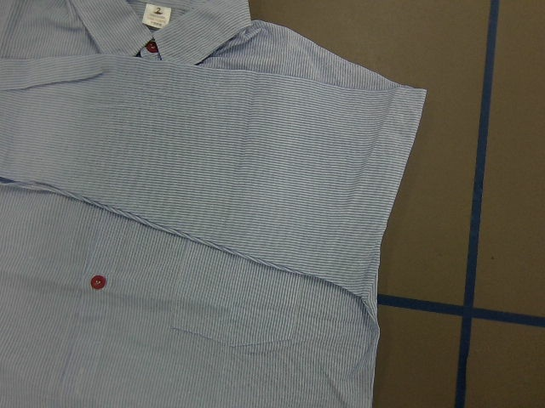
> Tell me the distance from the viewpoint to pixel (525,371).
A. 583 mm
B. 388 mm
B
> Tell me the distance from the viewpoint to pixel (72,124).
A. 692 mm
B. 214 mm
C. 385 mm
C
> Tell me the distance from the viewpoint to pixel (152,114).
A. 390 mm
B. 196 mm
A
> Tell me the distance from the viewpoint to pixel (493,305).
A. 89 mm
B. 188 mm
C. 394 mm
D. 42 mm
C
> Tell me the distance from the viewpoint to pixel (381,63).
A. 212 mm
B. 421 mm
B
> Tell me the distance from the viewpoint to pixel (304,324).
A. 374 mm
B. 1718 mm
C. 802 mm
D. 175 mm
A
